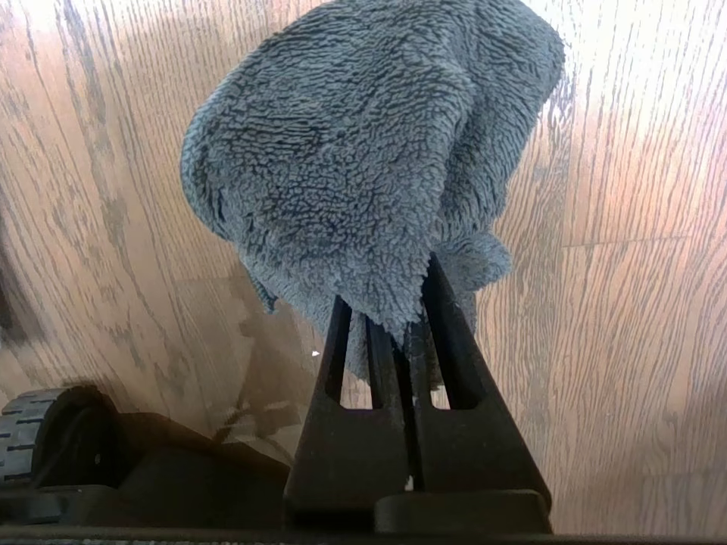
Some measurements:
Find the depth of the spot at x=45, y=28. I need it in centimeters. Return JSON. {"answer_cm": 39.3}
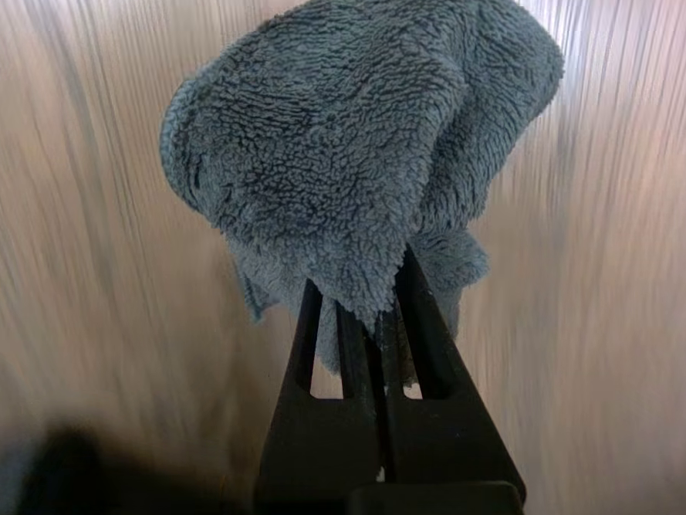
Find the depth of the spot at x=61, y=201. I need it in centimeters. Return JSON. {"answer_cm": 43.6}
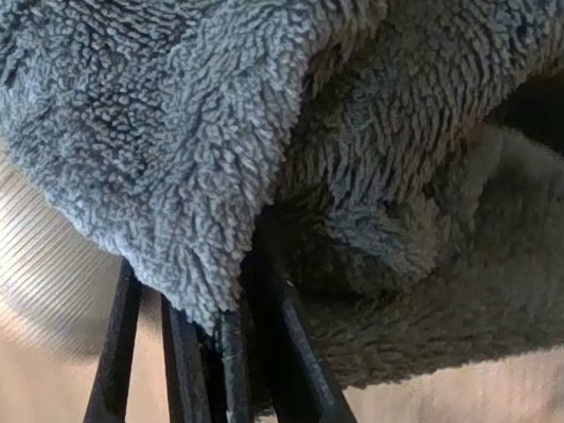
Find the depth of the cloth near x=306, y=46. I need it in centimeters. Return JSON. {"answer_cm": 10.3}
